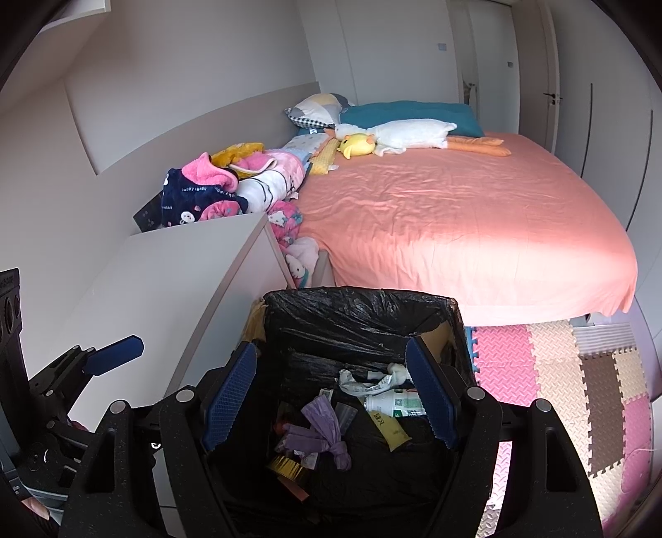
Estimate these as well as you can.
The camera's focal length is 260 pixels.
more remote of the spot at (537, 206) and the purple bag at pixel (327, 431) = spot at (537, 206)
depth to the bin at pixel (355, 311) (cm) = 39.0
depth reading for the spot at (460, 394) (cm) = 7.9
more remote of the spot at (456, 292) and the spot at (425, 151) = spot at (425, 151)
